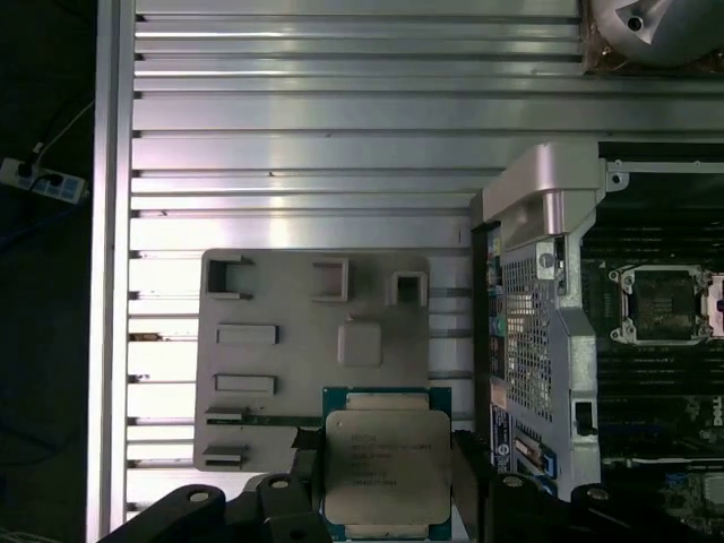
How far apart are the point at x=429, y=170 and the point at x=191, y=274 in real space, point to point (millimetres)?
254 millimetres.
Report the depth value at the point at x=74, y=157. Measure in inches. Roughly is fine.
49 inches.
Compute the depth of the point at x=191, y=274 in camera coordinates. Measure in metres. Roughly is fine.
0.43 metres.
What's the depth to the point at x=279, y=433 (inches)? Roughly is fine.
16 inches.
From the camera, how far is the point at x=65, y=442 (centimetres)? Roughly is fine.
122 centimetres.
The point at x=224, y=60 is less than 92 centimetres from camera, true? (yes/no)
Yes.
